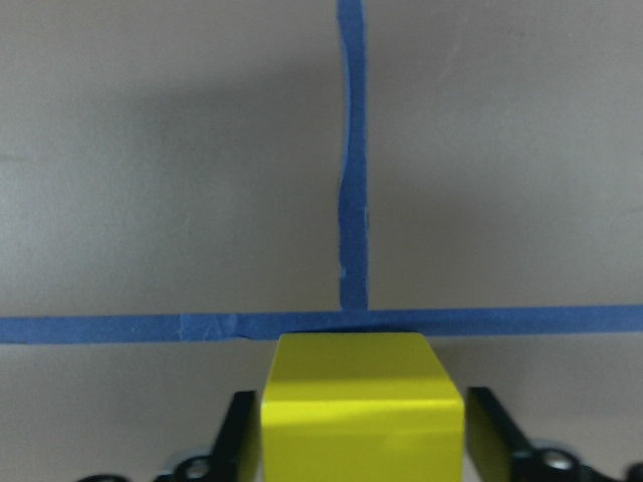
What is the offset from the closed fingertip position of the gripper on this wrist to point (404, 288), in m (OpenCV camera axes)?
(0.016, -0.041, 0.002)

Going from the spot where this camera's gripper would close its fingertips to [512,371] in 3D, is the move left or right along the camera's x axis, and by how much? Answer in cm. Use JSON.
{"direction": "right", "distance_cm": 5.5}

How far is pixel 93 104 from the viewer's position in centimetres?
15.4

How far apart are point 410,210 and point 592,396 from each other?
9.5cm

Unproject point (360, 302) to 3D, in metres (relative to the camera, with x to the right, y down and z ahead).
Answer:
(0.013, 0.021, 0.163)

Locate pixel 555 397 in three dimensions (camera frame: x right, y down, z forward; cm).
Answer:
(8.3, 5.6, 16.8)

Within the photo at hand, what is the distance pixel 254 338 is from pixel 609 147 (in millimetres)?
138

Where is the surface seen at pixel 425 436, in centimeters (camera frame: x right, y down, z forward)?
(2.4, 4.7, 11.3)

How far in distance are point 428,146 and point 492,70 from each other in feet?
0.10

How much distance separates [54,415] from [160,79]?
0.411 feet

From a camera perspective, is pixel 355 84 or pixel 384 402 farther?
pixel 355 84

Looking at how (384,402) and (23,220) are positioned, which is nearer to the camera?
(384,402)

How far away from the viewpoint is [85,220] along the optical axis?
0.16m

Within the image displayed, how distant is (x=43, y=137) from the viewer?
0.15 meters

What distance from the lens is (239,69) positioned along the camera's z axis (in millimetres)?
153

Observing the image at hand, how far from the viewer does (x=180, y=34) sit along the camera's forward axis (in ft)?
0.50

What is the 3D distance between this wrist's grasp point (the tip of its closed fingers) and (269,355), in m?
0.04

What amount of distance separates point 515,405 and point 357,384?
0.08m

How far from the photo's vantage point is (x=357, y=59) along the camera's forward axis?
15.2 centimetres

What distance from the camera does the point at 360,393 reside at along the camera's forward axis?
0.381 ft

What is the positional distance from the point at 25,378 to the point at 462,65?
18.7 cm

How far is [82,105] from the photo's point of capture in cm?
15.4

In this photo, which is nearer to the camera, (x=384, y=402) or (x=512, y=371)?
(x=384, y=402)

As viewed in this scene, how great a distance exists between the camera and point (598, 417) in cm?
16.9
